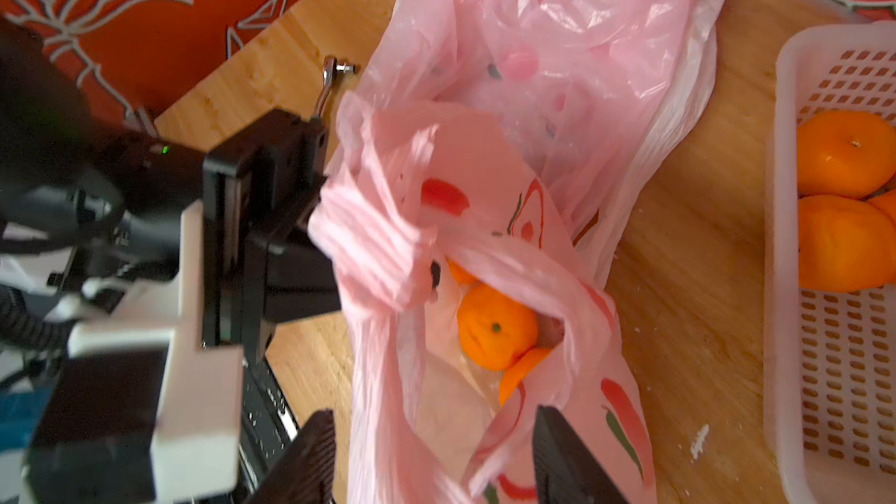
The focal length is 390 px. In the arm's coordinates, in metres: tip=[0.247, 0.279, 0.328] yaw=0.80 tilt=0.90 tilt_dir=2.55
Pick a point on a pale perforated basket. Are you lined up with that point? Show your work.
Pale perforated basket: pixel (885, 396)
Going straight down, the gripper lands at: (509, 404)
Offset right in the image ~ 0.300 m
Offset up in the image ~ 0.010 m
Image right, in the arm's axes = (cos(yaw), sin(yaw)) = (cos(0.80), sin(0.80)) = (0.697, 0.717)
Image up, in the arm's axes = (-sin(yaw), cos(yaw)) = (-0.717, 0.697)
Move = offset right * image right + offset up * image up = 0.300 * (0.697, 0.717) + 0.010 * (-0.717, 0.697) = (0.202, 0.222) m
Goal = tip + move = (0.247, 0.279) + (0.202, 0.222) = (0.449, 0.501) m
Length of the move = sqrt(0.202**2 + 0.222**2) = 0.300 m
Lined up (within 0.02 m)? 0.300 >= 0.02, so no
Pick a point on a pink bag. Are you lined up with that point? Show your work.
Pink bag: pixel (473, 85)
Going straight down, the gripper lands at: (509, 404)
Offset right in the image ~ -0.023 m
Offset up in the image ~ 0.336 m
Image right, in the arm's axes = (cos(yaw), sin(yaw)) = (cos(0.80), sin(0.80)) = (0.697, 0.717)
Image up, in the arm's axes = (-sin(yaw), cos(yaw)) = (-0.717, 0.697)
Move = offset right * image right + offset up * image up = -0.023 * (0.697, 0.717) + 0.336 * (-0.717, 0.697) = (-0.257, 0.218) m
Goal = tip + move = (0.247, 0.279) + (-0.257, 0.218) = (-0.010, 0.497) m
Length of the move = sqrt((-0.257)**2 + 0.218**2) = 0.337 m
Lined up (within 0.02 m)? 0.337 >= 0.02, so no
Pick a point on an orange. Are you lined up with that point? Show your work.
Orange: pixel (850, 150)
Going straight down, the gripper lands at: (509, 404)
Offset right in the image ~ 0.295 m
Offset up in the image ~ 0.183 m
Image right, in the arm's axes = (cos(yaw), sin(yaw)) = (cos(0.80), sin(0.80)) = (0.697, 0.717)
Image up, in the arm's axes = (-sin(yaw), cos(yaw)) = (-0.717, 0.697)
Move = offset right * image right + offset up * image up = 0.295 * (0.697, 0.717) + 0.183 * (-0.717, 0.697) = (0.074, 0.339) m
Goal = tip + move = (0.247, 0.279) + (0.074, 0.339) = (0.321, 0.618) m
Length of the move = sqrt(0.074**2 + 0.339**2) = 0.347 m
Lined up (within 0.02 m)? 0.347 >= 0.02, so no
